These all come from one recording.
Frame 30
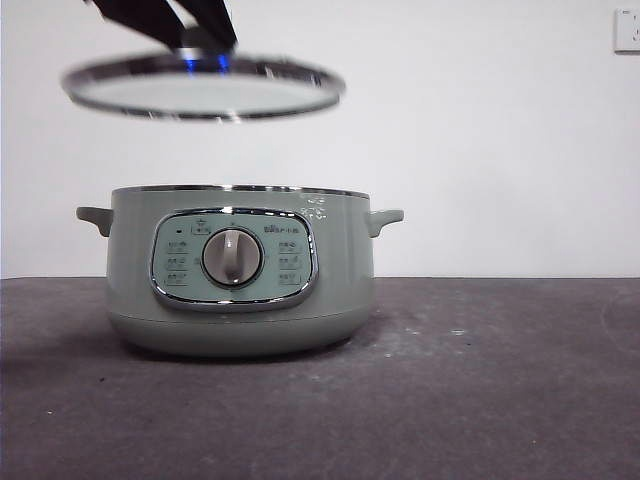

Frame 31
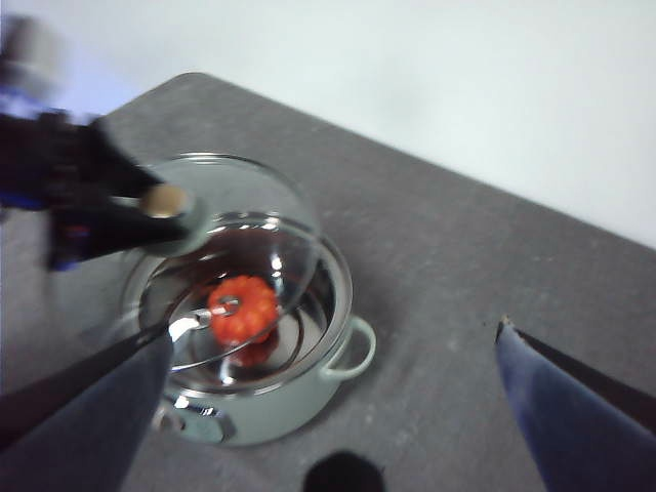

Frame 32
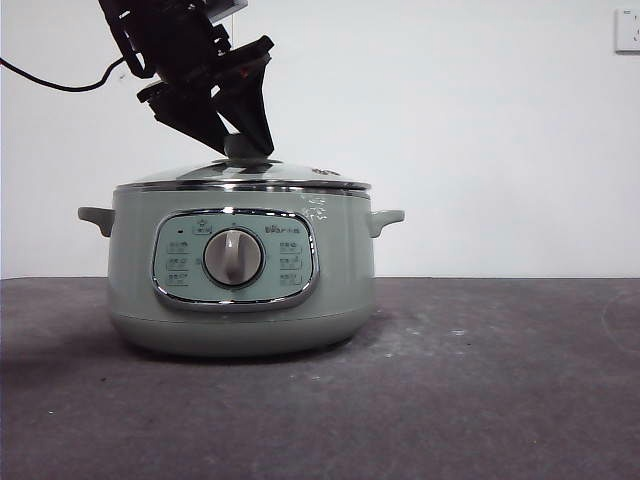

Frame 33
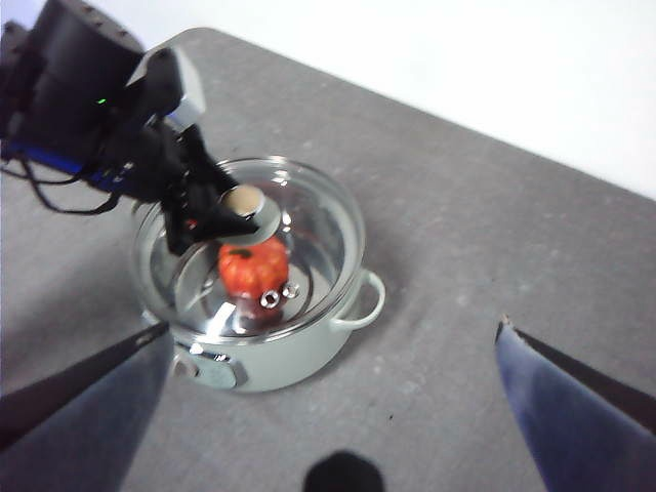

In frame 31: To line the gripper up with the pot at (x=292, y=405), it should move 4 cm left and 24 cm down.
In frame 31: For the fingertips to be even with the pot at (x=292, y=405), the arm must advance 25 cm.
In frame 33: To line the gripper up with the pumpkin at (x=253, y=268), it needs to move 9 cm left.
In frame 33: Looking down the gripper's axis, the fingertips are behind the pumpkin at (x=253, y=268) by 35 cm.
